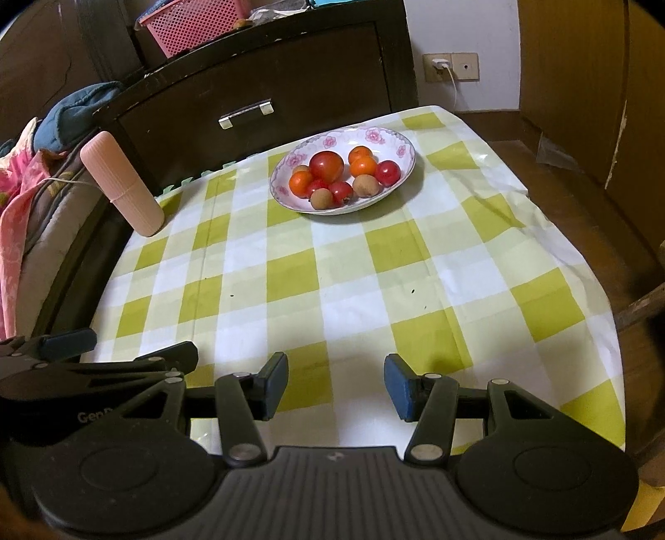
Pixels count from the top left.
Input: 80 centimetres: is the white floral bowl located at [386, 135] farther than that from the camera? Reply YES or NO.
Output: NO
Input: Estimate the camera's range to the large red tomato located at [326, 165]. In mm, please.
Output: approximately 357 millimetres
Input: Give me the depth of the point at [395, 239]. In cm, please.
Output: approximately 31.4 centimetres
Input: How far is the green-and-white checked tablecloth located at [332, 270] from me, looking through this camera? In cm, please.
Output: approximately 31.3 centimetres
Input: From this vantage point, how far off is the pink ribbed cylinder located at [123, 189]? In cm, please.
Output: approximately 35.9 centimetres
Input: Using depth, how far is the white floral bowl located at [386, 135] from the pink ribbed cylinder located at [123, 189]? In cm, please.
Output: approximately 38.6 centimetres
